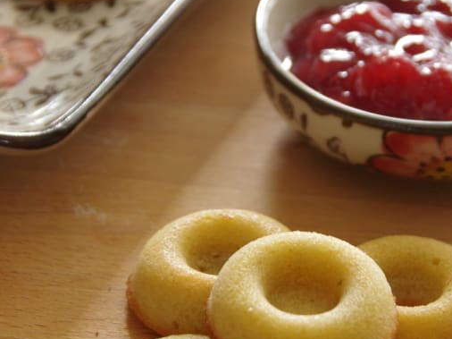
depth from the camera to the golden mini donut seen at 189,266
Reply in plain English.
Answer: That's 538 millimetres.
